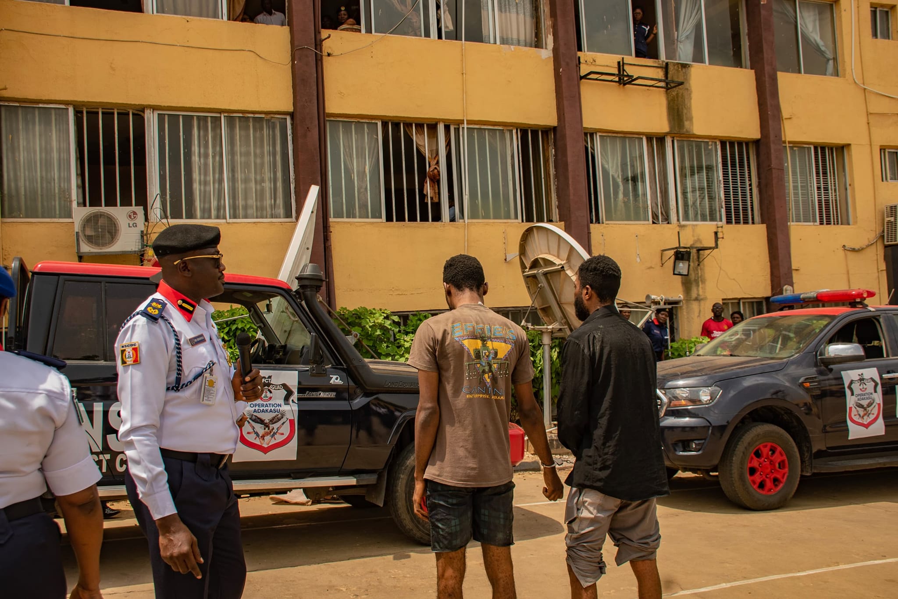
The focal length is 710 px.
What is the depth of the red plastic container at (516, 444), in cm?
580.1
